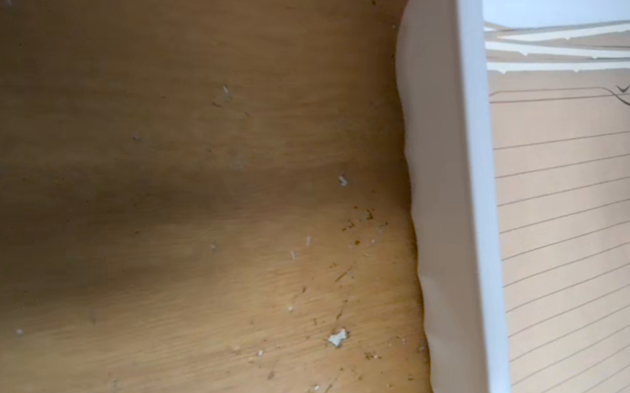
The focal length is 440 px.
<question>Distance of the surface at [298, 283] from the lens? In millimeters, please.</question>
<answer>165</answer>
<question>Tell me whether the surface at [403, 391] is closer to the camera than the surface at [138, 212].</question>
<answer>No</answer>
<question>Please compute the straight-line distance between the surface at [403, 391] and the surface at [138, 212]. In millimeters, please.</question>
<answer>115</answer>
<question>What's the range from the camera to the surface at [275, 70]? In millimeters, please.</question>
<answer>165</answer>
<question>depth from camera for the surface at [267, 2]
In millimeters, please.</question>
<answer>165</answer>
<question>Quick one: depth of the surface at [261, 251]? In millimeters, please.</question>
<answer>161</answer>
<question>Checking: how far is the surface at [261, 251] from the surface at [298, 283]? In millimeters, please.</question>
<answer>17</answer>
<question>what depth is the surface at [60, 363] at
In millimeters, please.</question>
<answer>144</answer>
